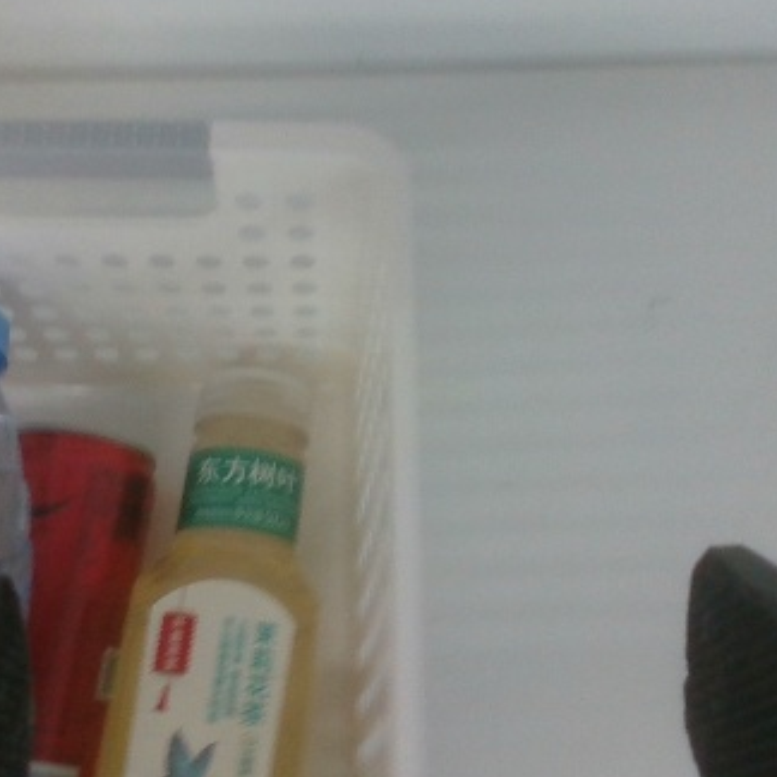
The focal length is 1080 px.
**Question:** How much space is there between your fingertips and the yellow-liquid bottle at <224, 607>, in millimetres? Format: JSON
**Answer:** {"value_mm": 199}

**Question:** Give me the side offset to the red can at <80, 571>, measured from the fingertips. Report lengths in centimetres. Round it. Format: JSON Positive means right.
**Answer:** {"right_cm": -8}

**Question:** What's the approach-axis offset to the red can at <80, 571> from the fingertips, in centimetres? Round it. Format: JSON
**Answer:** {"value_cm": 19}

